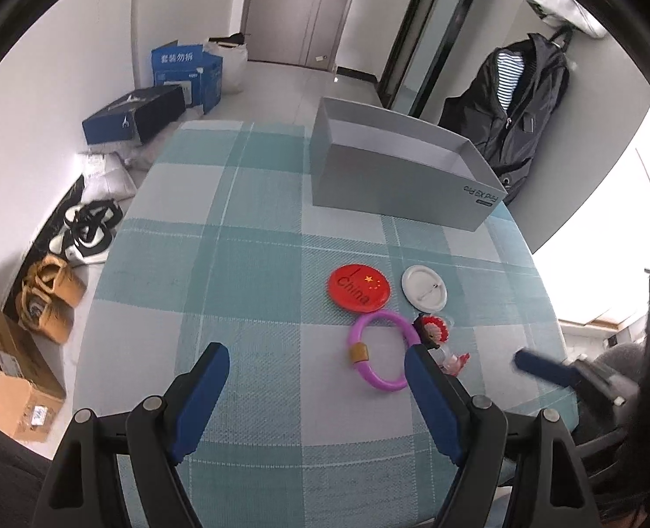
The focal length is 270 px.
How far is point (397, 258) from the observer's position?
0.22 metres

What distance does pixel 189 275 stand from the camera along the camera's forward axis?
0.16 metres

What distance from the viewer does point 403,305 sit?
7.58 inches

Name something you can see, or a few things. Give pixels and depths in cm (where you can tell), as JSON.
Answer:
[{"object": "white disc", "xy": [424, 288], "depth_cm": 20.3}, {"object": "teal checked tablecloth", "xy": [237, 262], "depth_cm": 17.9}, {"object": "open grey cardboard box", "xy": [399, 188], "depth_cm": 21.3}, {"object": "round red badge", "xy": [358, 288], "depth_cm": 18.0}, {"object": "purple plastic bangle", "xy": [380, 353]}]

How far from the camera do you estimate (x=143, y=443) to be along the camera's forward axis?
48 millimetres

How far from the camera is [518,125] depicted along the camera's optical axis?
1.189 ft

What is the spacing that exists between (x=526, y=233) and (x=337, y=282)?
1.645 ft

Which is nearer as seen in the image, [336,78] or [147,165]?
[147,165]

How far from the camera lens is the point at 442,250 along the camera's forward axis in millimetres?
236

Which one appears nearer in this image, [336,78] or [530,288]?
[530,288]

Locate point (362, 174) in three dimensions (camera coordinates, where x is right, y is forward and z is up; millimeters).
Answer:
(29, 200, 70)

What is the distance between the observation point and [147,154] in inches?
27.78

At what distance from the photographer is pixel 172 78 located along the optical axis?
878mm

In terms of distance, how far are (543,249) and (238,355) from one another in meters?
0.56

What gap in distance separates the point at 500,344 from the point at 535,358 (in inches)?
1.79

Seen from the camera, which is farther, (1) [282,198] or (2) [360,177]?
(1) [282,198]

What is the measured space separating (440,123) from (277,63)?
1.98 metres

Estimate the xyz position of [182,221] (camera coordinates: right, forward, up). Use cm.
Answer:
(-10.9, 18.6, 3.5)
